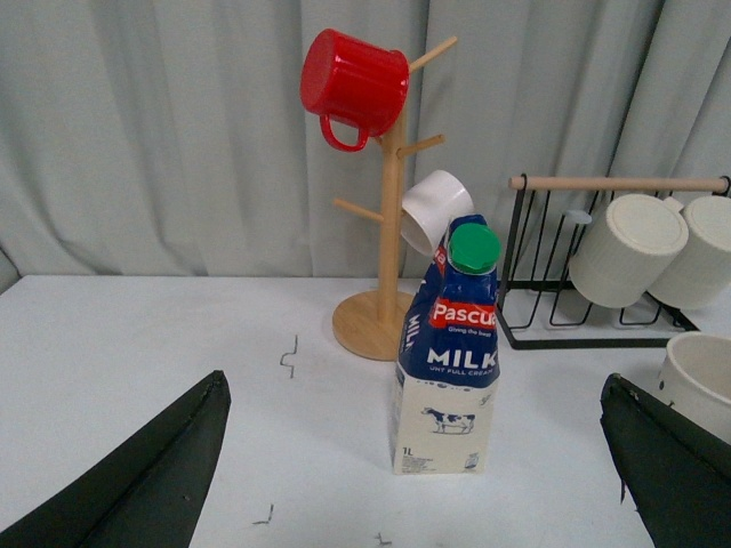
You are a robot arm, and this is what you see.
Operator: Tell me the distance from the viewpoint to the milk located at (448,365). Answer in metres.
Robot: approximately 0.298 m
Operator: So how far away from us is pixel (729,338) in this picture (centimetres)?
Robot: approximately 39.7 cm
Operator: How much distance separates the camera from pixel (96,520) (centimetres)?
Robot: approximately 6.0 cm
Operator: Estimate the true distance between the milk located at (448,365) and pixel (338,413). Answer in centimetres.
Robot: approximately 17.0 cm
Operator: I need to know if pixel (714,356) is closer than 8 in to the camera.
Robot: no
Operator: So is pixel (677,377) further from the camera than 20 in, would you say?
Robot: no
